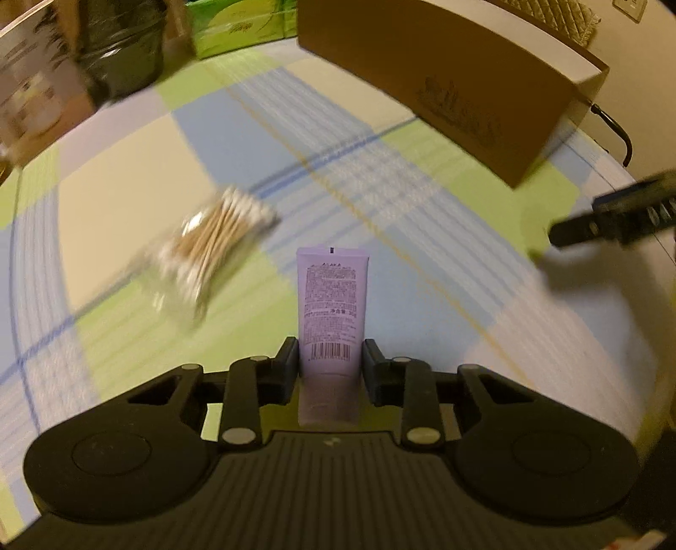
Which is farther away in this picture, the purple tube seen at (332, 305) or the brown box seen at (456, 81)?
=> brown box
Compute the depth of the counter seen at (127, 178) in camera coordinates. [cm]
=> 23.5
between the spot at (237, 42) and the spot at (101, 415) which is further from camera
=> spot at (237, 42)
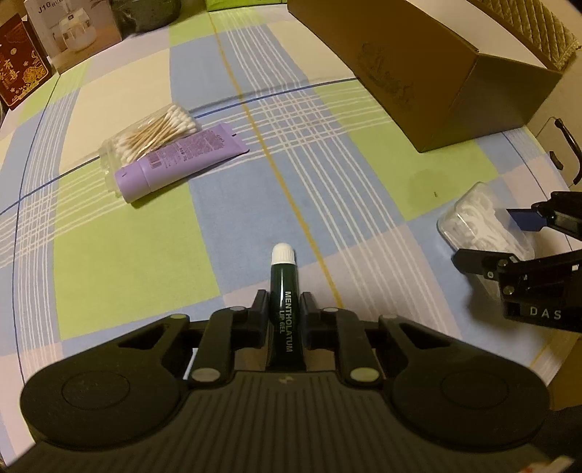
Compute the depth of the purple tube seen at (181, 160) in camera coordinates. [cm]
=> 20.0
between the spot at (222, 187) and the dark green lip gel tube seen at (283, 312) which is further from camera
=> spot at (222, 187)
